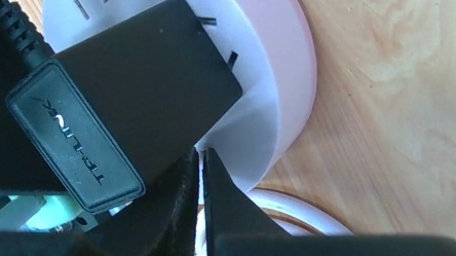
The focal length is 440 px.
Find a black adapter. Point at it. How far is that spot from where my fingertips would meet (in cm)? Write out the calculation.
Where the fingertips would meet: pixel (202, 157), depth ≈ 14.9 cm
Black adapter: pixel (123, 100), depth ≈ 9.9 cm
Ahead = object depth - fingertip depth = 9.9 - 14.9 = -5.0 cm
Right of the fingertips ≈ -1.6 cm
Down from the fingertips ≈ -1.9 cm
Straight-line distance = √(ahead² + right² + down²) = √((-5.0)² + (-1.6)² + (-1.9)²) = 5.6 cm
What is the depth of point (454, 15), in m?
0.116
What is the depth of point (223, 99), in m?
0.121
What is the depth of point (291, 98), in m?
0.132
